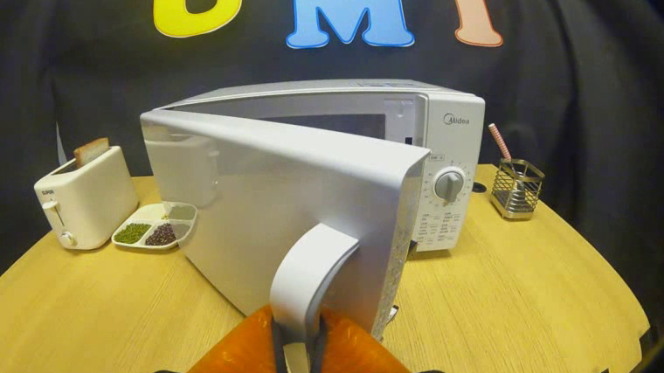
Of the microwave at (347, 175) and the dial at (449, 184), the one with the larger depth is the dial.
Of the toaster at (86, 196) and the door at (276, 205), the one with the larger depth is the toaster.
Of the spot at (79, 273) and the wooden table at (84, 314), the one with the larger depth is the spot at (79, 273).
